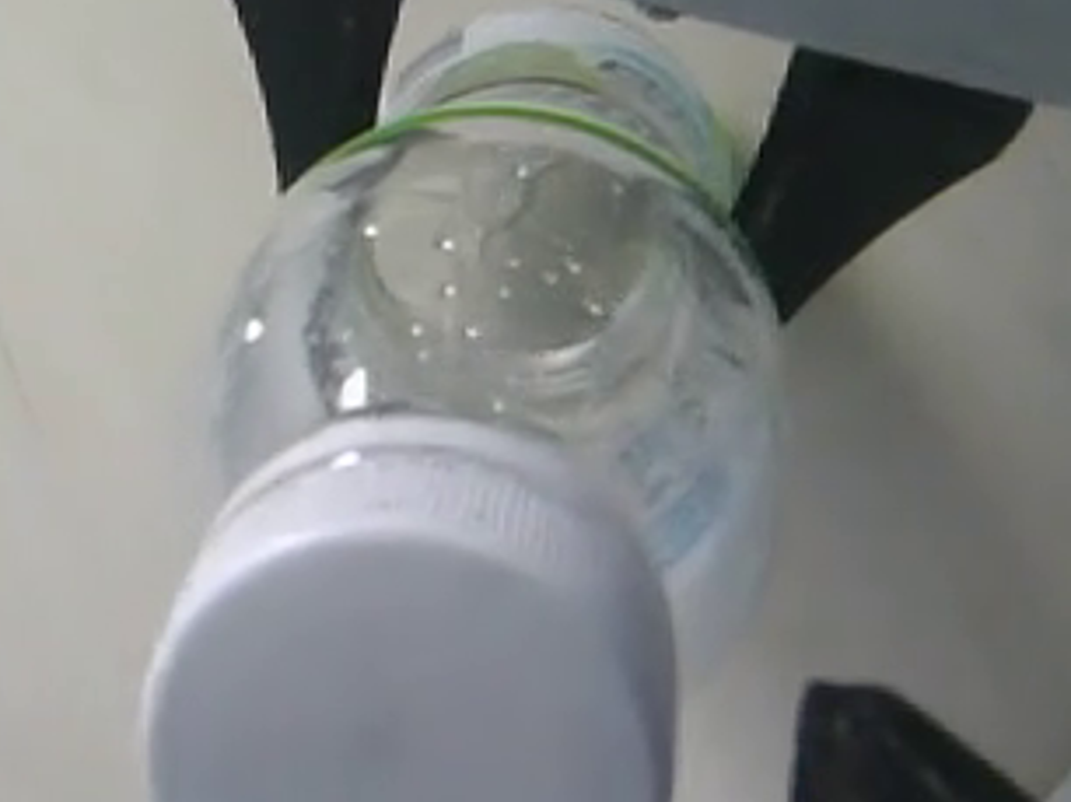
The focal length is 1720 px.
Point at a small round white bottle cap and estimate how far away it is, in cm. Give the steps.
Pixel: (407, 712)
Edge pixels: (145, 710), (673, 710)
Span in pixels = 673 - 145 = 528 px
Real span ≈ 3.6 cm
Depth = focal length · real span / span in pixels = 1720 · 3.6 / 528 = 11.7 cm
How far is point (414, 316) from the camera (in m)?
0.164
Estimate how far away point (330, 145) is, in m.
0.230
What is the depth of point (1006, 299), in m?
0.303
